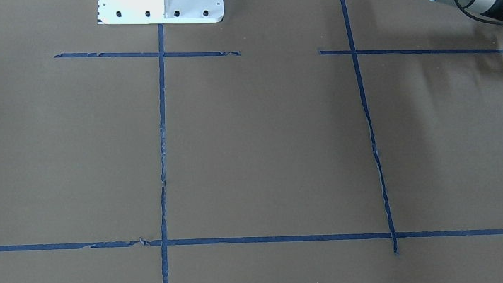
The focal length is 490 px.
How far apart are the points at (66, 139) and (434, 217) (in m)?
0.685
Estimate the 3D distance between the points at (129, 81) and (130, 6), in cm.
18.3
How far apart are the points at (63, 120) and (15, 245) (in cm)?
25.2
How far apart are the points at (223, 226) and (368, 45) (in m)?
0.512
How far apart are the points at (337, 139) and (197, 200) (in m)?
0.297
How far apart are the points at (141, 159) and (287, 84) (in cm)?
33.2
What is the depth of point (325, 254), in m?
0.840
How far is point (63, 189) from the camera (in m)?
0.866
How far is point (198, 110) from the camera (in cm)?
95.0
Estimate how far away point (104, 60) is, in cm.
98.9
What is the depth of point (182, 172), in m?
0.889
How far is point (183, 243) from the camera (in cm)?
83.3
